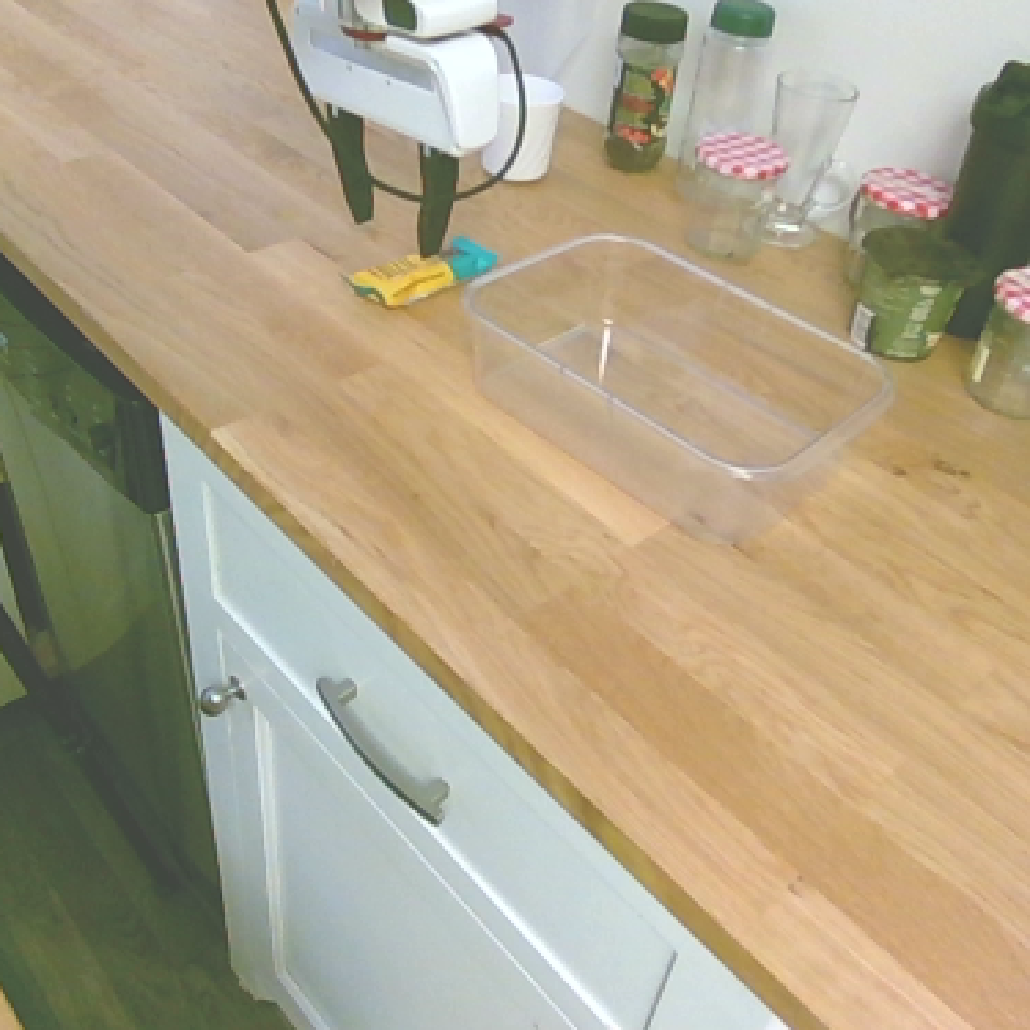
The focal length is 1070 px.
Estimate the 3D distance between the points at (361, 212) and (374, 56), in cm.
14.5
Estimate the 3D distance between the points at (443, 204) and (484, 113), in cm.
9.2
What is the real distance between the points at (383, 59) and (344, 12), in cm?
4.4
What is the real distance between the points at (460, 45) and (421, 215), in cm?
13.9
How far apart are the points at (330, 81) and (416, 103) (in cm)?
10.0
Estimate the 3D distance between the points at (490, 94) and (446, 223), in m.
0.119
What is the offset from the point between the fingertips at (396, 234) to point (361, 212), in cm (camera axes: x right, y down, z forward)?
-3.1, -2.1, 1.7
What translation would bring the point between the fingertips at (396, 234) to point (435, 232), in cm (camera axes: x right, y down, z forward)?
3.4, 0.6, -4.3
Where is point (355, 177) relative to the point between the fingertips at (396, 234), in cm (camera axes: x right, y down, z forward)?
-3.2, -4.5, -0.3
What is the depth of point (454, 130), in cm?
71.7
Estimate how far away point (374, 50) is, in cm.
75.2
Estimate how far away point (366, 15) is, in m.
0.706
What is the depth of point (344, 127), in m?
0.825
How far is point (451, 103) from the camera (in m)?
0.706
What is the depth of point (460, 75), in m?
0.700
